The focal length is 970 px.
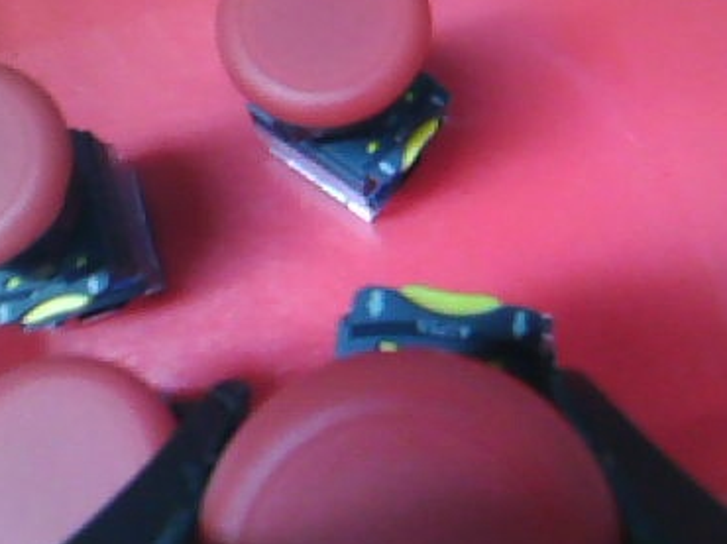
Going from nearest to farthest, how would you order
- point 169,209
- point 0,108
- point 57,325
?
point 0,108 < point 57,325 < point 169,209

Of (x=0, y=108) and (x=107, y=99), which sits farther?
(x=107, y=99)

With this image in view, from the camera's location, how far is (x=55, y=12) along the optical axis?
0.253 metres

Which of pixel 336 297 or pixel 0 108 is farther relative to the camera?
pixel 336 297

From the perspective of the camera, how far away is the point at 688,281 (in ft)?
0.757

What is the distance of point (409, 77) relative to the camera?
16.9 centimetres

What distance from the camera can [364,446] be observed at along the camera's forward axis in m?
0.082

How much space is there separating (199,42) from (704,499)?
19.6 cm

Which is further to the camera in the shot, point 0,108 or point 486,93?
point 486,93

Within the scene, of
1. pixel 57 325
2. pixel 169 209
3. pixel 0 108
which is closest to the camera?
pixel 0 108

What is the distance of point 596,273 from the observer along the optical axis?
23.2 centimetres

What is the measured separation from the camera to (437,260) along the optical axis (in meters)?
0.235

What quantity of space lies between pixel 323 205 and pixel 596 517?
0.164m

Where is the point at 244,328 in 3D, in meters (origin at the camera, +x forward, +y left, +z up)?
(0.235, 0.028, -0.013)

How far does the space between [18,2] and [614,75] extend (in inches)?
6.15

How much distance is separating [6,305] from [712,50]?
178 millimetres

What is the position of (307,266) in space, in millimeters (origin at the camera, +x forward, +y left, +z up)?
(237, 14, 2)

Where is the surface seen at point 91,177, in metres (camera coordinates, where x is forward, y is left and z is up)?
(0.205, 0.057, 0.020)

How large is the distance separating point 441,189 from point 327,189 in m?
0.029

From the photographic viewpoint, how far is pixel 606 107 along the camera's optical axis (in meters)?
0.240

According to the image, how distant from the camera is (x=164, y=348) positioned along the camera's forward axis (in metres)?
0.235

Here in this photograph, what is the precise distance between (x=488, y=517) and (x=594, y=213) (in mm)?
167

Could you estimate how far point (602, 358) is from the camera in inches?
8.99
